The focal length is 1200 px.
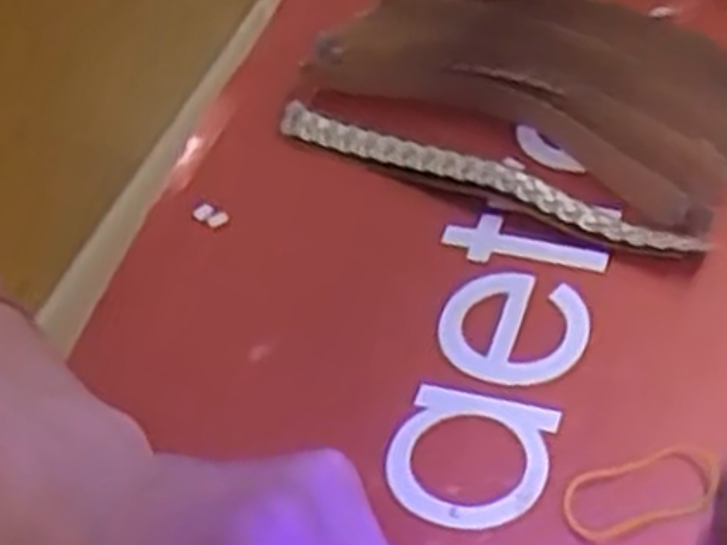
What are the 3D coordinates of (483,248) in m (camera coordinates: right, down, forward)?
(0.047, -0.009, 0.473)

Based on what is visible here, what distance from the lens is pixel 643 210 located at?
47.2 centimetres

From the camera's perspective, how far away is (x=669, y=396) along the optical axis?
41.6 cm

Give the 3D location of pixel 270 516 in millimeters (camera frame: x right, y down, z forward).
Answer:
(-19, 49, 242)

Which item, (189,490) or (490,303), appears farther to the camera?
(490,303)

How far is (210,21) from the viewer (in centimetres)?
198.2

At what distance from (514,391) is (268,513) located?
19.7 centimetres

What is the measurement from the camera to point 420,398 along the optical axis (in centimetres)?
42.9

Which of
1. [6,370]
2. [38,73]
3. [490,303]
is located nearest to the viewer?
[6,370]

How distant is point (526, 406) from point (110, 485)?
0.18 metres

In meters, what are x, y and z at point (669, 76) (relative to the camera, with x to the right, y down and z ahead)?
(0.127, -0.081, 0.496)

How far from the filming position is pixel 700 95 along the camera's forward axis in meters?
0.48

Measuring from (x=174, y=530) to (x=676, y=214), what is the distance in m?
0.27

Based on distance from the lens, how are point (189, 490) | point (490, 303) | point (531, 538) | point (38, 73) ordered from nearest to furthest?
point (189, 490), point (531, 538), point (490, 303), point (38, 73)

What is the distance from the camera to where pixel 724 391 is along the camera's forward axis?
0.41 m

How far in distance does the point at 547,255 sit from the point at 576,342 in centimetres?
4.5

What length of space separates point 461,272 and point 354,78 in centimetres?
11.4

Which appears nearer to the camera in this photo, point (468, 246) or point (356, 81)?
point (468, 246)

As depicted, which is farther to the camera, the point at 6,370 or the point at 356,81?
the point at 356,81

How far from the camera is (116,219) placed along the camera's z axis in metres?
0.54

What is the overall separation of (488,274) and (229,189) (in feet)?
0.39

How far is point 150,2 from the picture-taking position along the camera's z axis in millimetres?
2019

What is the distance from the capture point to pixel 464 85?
1.697 ft
